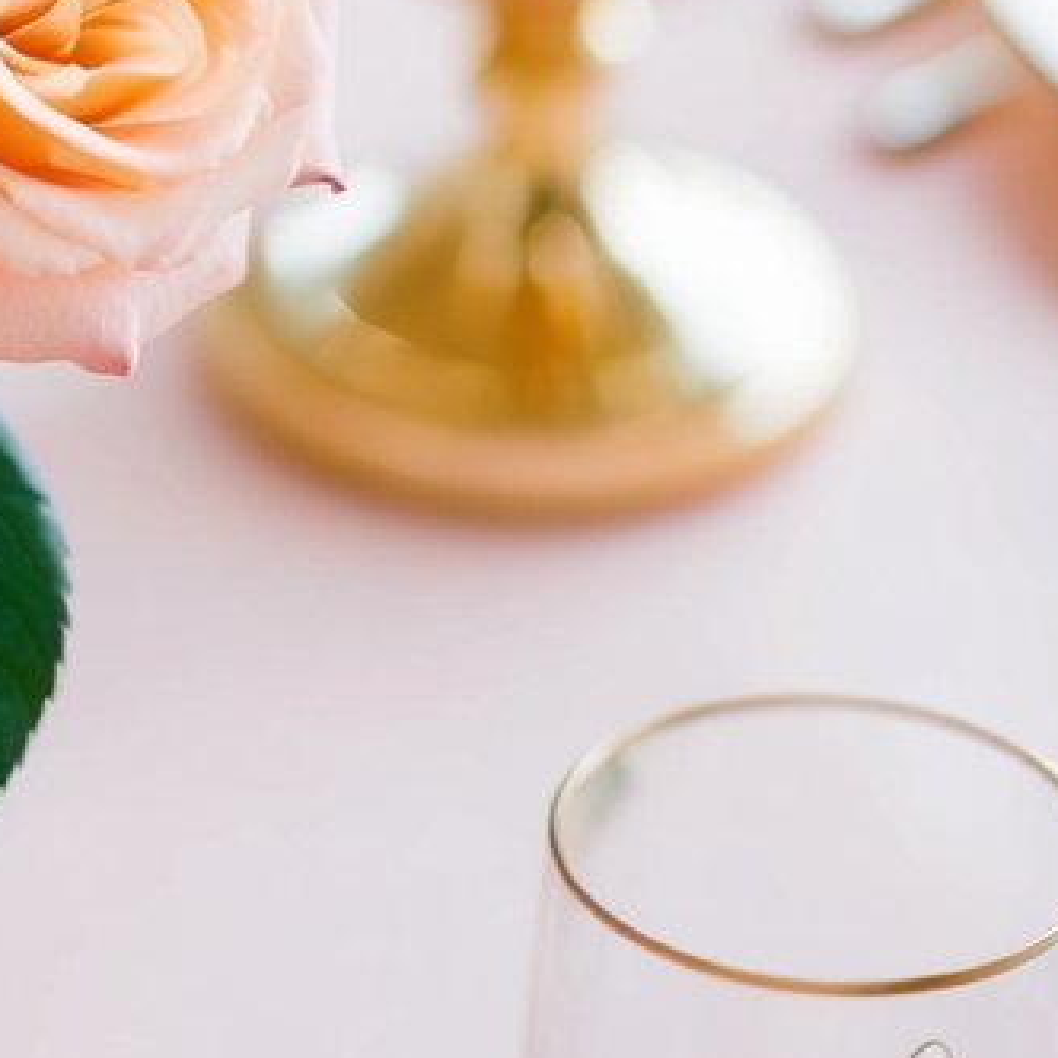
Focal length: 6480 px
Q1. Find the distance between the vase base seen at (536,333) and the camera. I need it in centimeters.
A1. I'd say 95.9 cm.

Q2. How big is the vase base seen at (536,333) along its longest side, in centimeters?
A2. Estimated 9.6 cm.

